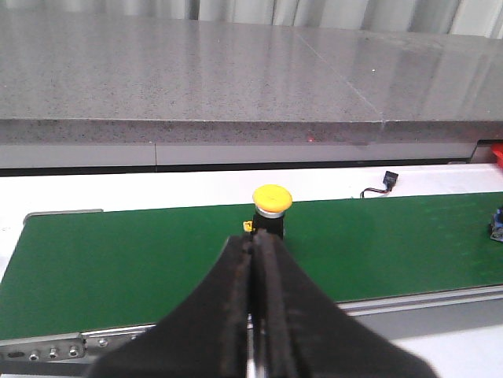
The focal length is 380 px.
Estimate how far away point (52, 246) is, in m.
0.385
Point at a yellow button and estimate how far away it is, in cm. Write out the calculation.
Position in the image: (273, 198)
Opposite edges: (253, 198), (291, 198)
Size in the image = 291 - 253 = 38 px
Actual size: about 3.8 cm
Depth = focal length * actual size / size in the image = 380 * 3.8 / 38 = 38.0 cm
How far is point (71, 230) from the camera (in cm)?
40.6
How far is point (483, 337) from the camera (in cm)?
42.5
